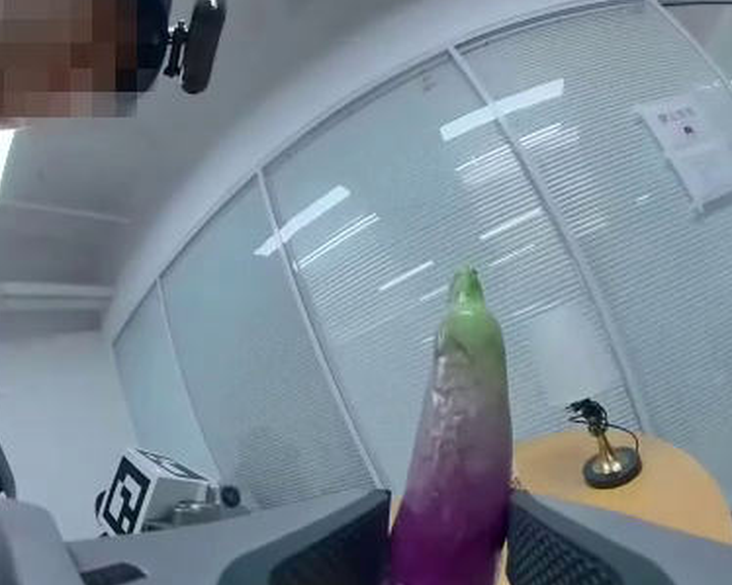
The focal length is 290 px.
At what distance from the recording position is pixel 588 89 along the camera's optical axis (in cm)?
90.4

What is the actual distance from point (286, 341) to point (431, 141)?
3.558ft

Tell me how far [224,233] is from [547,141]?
5.413 ft

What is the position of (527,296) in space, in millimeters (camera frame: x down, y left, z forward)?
(-2, -562, 940)

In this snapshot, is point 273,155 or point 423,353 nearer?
point 423,353

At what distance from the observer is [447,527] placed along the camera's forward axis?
7.7cm

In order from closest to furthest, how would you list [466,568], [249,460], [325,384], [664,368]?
[466,568], [664,368], [325,384], [249,460]

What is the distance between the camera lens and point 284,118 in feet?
5.160

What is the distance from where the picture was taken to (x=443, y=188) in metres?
1.134

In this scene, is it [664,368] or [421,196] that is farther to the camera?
[421,196]

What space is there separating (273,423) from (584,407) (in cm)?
142.0

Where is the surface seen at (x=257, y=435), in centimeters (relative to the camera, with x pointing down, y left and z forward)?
(72.9, 61.4, 149.2)

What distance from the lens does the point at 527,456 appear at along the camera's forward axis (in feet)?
2.358

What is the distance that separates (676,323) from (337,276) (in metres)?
1.362

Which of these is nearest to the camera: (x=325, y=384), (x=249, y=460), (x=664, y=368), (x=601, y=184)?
(x=664, y=368)

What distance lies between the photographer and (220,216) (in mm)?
1741

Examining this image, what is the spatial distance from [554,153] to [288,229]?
3.928 ft

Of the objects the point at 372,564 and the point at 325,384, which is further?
the point at 325,384

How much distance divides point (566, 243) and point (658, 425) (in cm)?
77.5

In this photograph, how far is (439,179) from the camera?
1146 millimetres

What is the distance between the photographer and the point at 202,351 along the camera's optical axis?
5.668ft

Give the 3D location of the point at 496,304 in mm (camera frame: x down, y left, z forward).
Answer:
(32, -461, 990)

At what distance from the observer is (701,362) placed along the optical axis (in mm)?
594
